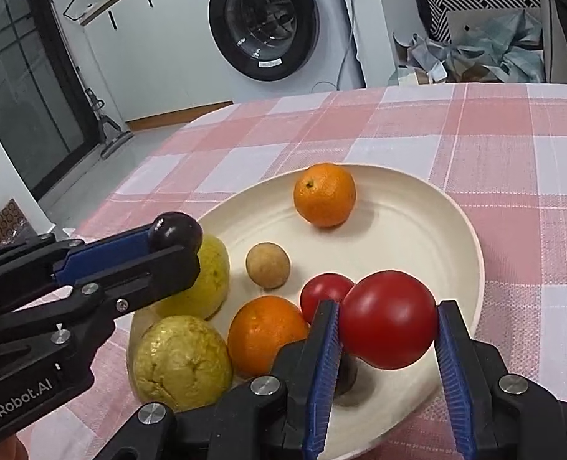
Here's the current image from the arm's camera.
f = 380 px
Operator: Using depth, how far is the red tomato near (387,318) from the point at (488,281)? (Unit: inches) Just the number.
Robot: 4.0
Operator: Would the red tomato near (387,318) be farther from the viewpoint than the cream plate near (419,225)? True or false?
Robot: false
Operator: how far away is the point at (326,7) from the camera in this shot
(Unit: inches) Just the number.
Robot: 44.4
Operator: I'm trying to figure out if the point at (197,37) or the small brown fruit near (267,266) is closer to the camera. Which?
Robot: small brown fruit near (267,266)
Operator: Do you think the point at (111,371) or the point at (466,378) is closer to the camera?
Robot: point at (466,378)
